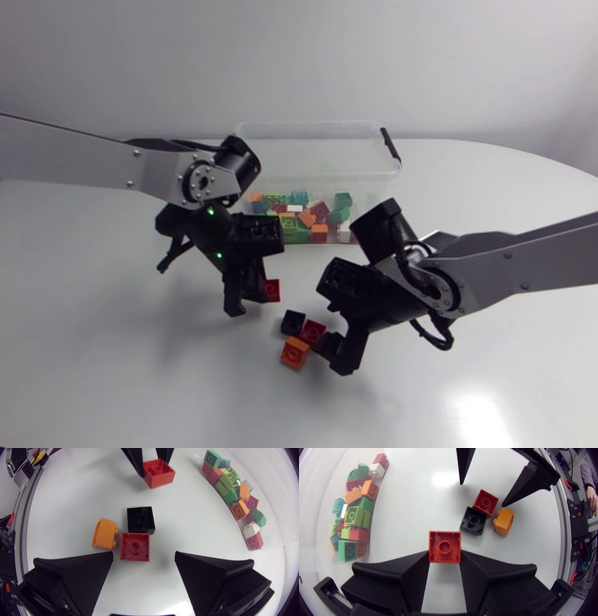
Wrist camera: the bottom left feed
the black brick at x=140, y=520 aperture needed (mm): 32
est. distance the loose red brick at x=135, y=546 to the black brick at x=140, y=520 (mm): 33
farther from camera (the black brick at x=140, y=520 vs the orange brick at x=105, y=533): black brick
